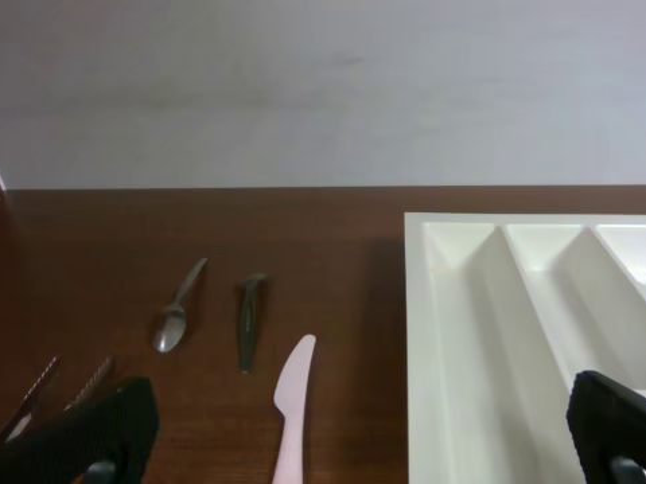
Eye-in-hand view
Operator: Along the gripper's pointing direction, how far is the fingertip plane from the shiny metal spoon at [171, 331] in mm? No need to be exact.
Robot: 216 mm
Operator: Sideways, where's the white knife at [291, 389] compared to the fingertips in mm? No need to be exact.
Robot: 53 mm left
Operator: Find the left/right offset of the shiny metal spoon at [171, 331] relative to the tips of the gripper. In mm, please. No need to be exact.
Robot: 159 mm left
Operator: how far do I still have to push forward to be even with the white knife at [291, 389]
In mm, please. No need to be exact.
Robot: 161 mm
